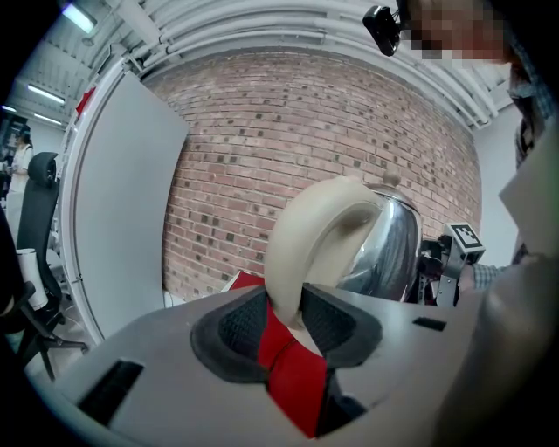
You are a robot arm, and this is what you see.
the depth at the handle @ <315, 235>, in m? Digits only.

0.094

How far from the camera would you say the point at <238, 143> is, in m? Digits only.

0.644

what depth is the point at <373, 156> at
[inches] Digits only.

23.2

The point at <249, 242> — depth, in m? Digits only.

0.653

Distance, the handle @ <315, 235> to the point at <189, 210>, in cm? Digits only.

80.7

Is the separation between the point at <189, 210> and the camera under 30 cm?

No.

